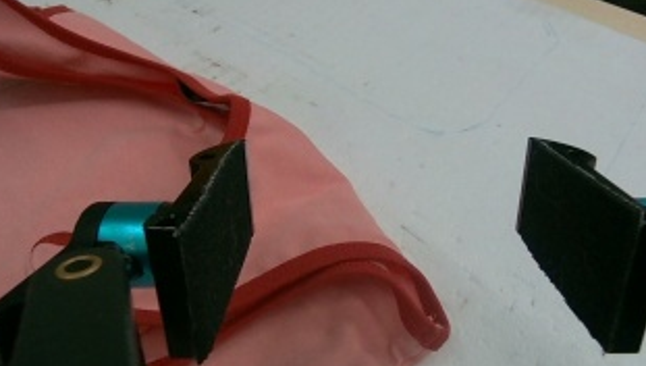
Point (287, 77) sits 29.4 cm from the camera.
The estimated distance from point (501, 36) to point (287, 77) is 16.5 cm.
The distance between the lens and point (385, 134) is 26.0 cm.
